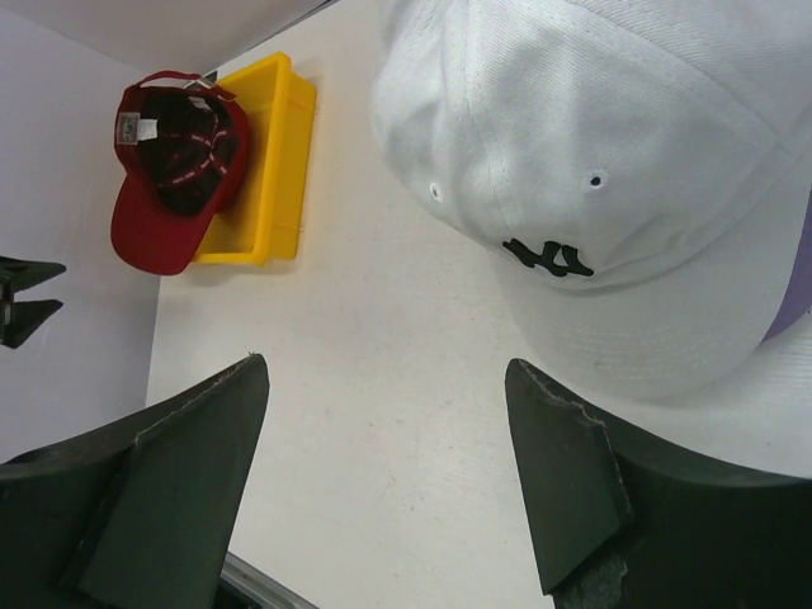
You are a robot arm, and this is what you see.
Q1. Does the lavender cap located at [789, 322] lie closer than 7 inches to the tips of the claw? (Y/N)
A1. N

